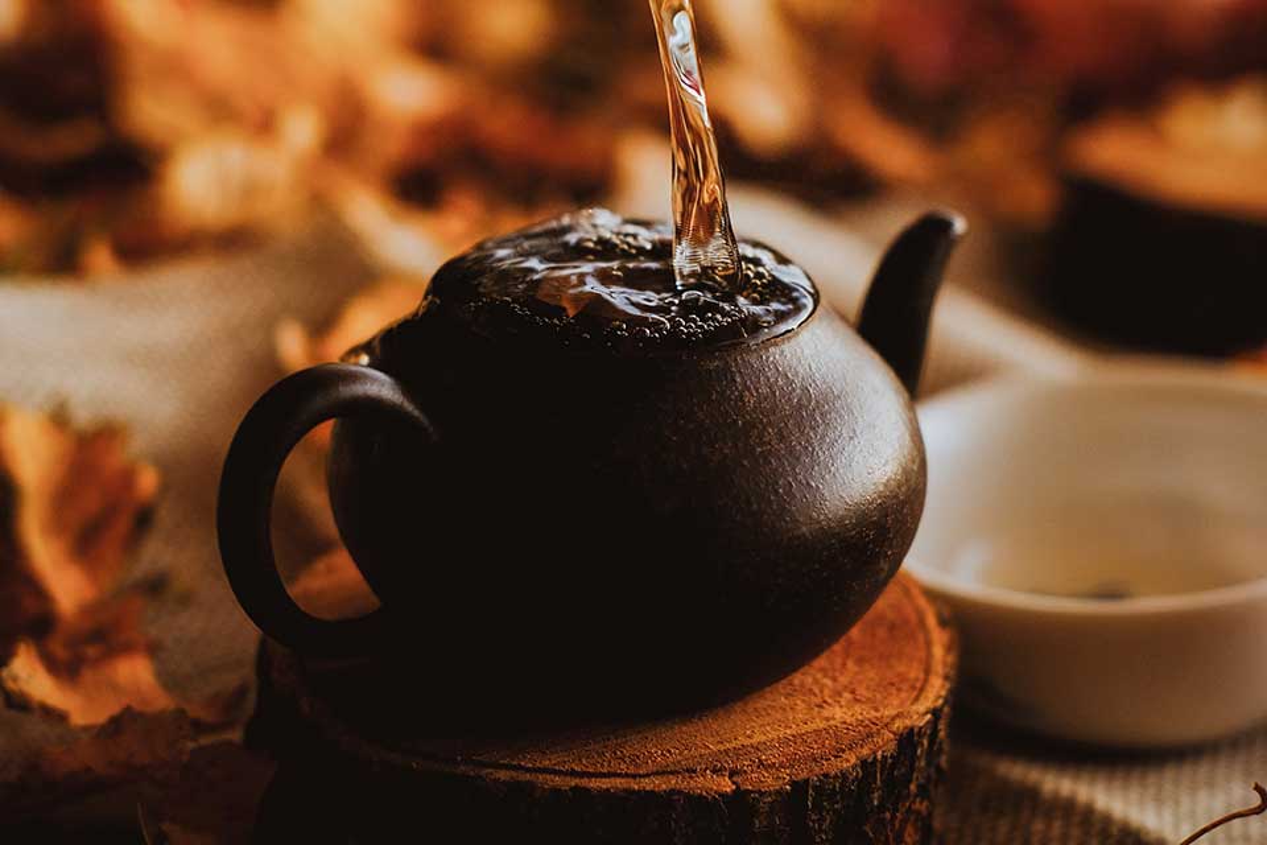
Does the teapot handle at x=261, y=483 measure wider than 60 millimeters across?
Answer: no
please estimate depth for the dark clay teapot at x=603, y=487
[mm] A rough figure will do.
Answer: 334 millimeters, roughly.
